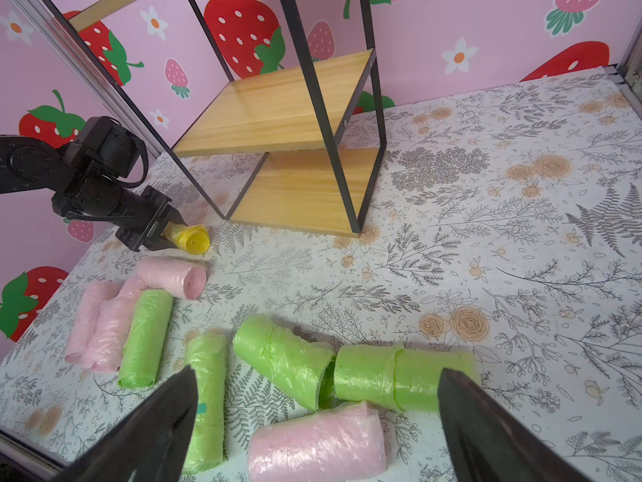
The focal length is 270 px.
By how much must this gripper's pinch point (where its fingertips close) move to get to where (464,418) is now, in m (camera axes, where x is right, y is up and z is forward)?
(0.044, 0.001, -0.016)

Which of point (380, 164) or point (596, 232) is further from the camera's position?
point (380, 164)

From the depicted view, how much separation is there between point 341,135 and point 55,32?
85.3 cm

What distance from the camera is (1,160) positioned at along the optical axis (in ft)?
0.929

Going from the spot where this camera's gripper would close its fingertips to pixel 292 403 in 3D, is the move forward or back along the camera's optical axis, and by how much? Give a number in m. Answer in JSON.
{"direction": "forward", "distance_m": 0.233}

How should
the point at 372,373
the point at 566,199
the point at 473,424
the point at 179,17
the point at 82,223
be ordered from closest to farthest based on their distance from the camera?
the point at 473,424
the point at 372,373
the point at 566,199
the point at 179,17
the point at 82,223

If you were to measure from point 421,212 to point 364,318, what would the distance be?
0.183 metres

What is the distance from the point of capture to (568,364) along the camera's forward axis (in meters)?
0.274

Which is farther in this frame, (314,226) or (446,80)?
(446,80)

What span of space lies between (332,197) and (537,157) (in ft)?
1.064

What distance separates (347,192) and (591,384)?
30.5cm

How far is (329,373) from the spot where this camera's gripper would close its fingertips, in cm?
23.7

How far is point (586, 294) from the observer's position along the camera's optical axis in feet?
0.992

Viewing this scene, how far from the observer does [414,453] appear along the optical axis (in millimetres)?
270

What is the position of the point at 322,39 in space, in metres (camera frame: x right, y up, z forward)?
(0.003, 0.403, 0.572)

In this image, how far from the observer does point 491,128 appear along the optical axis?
0.484 m

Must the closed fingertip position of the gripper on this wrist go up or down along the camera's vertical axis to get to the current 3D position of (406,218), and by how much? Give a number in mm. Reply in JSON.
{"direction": "up", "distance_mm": 83}

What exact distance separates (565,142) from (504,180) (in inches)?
4.34

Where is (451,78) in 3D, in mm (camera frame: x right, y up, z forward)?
(276, 322, 574)

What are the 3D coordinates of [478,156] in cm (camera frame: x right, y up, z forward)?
(26.3, 13.2, 45.6)

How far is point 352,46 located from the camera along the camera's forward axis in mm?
570

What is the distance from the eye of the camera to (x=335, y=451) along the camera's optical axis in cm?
25.6

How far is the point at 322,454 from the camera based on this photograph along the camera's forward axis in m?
0.258

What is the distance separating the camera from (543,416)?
0.258m

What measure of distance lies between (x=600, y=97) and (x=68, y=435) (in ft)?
3.172

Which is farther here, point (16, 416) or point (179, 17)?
point (179, 17)

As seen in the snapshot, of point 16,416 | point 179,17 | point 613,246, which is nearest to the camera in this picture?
point 613,246
